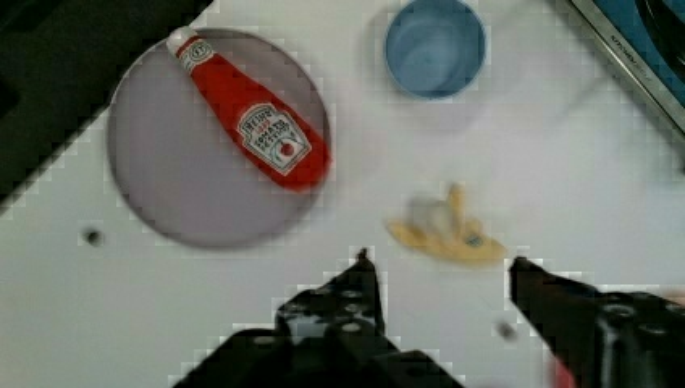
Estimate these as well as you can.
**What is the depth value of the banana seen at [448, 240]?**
Roughly 0.593 m from the viewpoint.

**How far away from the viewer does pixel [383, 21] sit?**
Maybe 0.596 m.

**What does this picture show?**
A pale tabletop seen from above holds a round plate with a red bottle on it, a blue cup and a yellow banana-like item, with black gripper fingers at the bottom.

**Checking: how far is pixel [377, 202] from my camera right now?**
Roughly 0.592 m from the viewpoint.

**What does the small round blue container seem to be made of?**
Probably plastic

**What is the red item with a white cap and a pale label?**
A toy or real ketchup bottle

